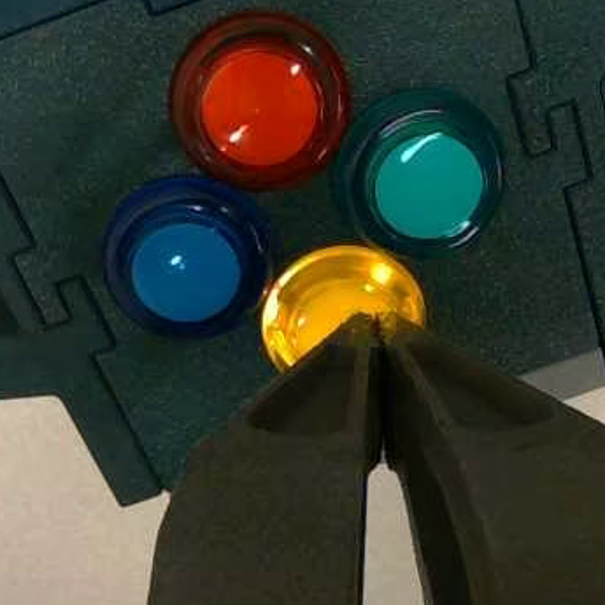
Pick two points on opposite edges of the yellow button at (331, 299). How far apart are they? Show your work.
True size ≈ 3.1 cm
Endpoints: (261, 321), (412, 275)
Size in the image = sqrt((412 - 261)^2 + (321 - 275)^2) = 158 px
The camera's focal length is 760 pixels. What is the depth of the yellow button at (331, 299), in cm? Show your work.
Distance from the camera = focal length * true size / size in the image = 760 * 3.1 / 158 = 14.9 cm
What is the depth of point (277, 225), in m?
0.15
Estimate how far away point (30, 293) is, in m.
0.15
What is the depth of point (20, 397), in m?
0.16
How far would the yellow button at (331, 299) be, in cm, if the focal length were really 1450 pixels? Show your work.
Distance from the camera = focal length * true size / size in the image = 1450 * 3.1 / 158 = 28.4 cm
